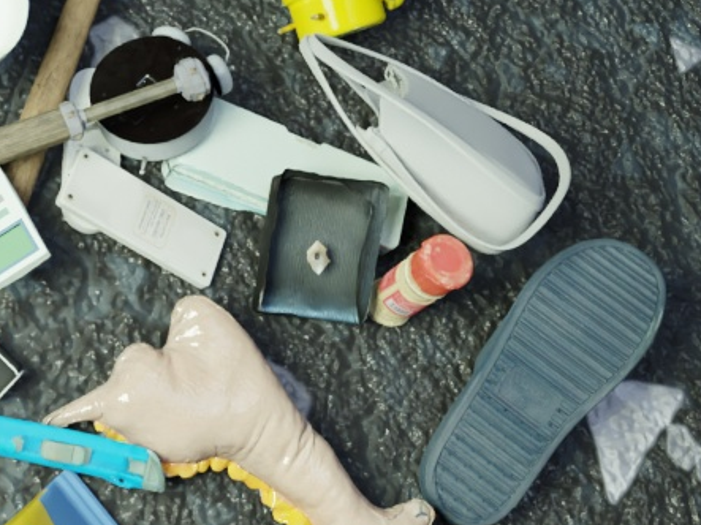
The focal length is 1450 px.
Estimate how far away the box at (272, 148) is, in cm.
114.7
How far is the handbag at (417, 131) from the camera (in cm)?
114.0
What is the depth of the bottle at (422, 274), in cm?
110.9
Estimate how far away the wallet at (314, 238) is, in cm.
111.1
